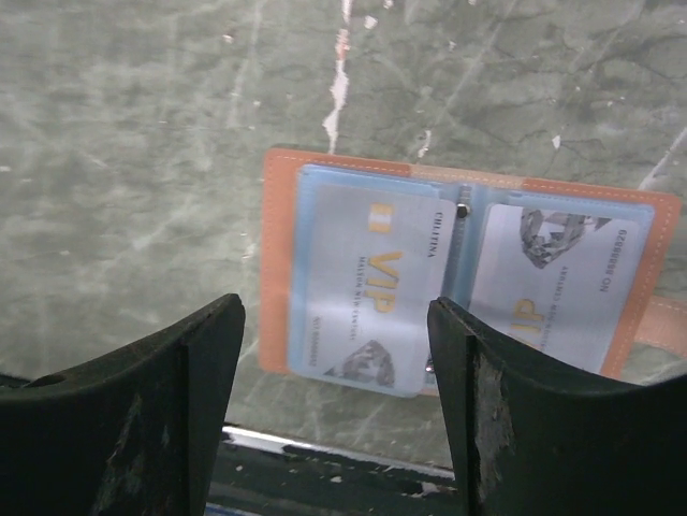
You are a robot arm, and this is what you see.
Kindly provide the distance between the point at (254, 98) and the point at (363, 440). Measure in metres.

roughly 0.169 m

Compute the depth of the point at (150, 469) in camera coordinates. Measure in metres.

roughly 0.079 m

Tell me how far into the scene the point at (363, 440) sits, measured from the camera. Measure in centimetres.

roughly 21.4 cm

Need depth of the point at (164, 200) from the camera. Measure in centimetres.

roughly 18.5 cm

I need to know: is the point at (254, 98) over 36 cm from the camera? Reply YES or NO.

NO

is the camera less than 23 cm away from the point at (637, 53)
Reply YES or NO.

YES

